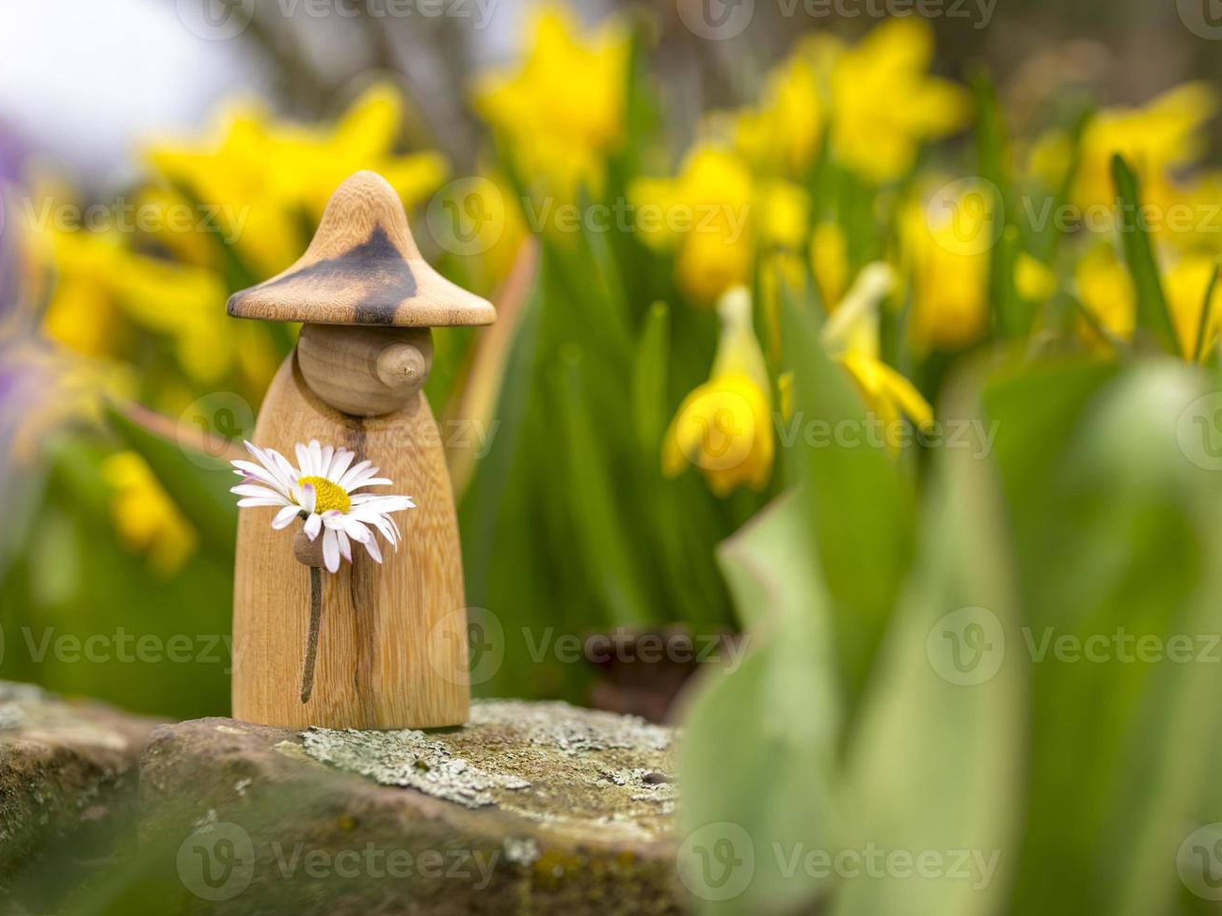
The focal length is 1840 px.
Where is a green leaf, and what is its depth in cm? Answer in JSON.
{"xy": [848, 497], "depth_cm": 27.1}
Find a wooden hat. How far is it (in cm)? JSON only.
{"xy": [363, 273], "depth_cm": 28.7}
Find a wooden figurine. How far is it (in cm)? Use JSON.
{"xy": [386, 429], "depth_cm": 29.6}
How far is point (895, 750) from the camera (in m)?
0.233
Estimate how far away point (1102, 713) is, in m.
0.251
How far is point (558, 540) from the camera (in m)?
0.417
